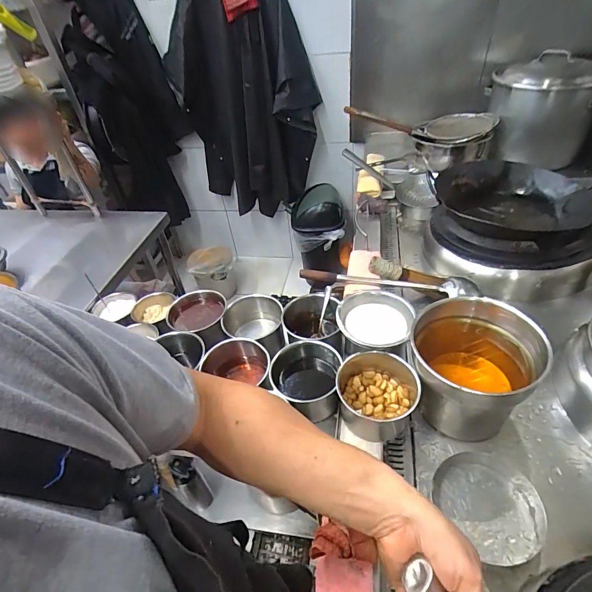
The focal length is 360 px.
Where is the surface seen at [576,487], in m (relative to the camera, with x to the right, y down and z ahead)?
(0.516, 0.354, 0.668)

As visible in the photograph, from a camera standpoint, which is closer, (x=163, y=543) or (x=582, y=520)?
(x=163, y=543)

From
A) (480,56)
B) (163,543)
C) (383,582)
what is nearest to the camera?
(163,543)

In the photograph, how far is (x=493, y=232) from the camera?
105.3 centimetres

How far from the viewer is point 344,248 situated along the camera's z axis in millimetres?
1962

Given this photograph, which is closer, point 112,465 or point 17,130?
point 112,465

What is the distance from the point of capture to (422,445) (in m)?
0.777

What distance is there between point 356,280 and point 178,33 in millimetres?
1144

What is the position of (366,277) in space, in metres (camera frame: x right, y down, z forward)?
(0.201, -0.052, 1.034)

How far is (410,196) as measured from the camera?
5.015ft

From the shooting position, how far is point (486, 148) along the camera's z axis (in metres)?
1.514

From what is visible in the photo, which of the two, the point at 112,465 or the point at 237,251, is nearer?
the point at 112,465

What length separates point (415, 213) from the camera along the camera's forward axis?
1.429 metres

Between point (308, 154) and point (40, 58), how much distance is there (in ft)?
3.733

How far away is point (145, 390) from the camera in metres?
0.286

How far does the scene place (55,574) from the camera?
16.3 centimetres

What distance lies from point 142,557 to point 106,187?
1.828 m

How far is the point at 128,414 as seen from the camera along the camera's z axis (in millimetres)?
264

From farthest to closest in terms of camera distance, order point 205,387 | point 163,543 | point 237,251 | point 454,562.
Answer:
point 237,251 → point 205,387 → point 454,562 → point 163,543

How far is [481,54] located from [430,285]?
153.0 cm

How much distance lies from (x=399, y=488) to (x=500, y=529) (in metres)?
0.455

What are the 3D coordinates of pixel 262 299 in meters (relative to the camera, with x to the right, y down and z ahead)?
(-0.092, 0.010, 0.981)

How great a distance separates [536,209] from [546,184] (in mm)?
121
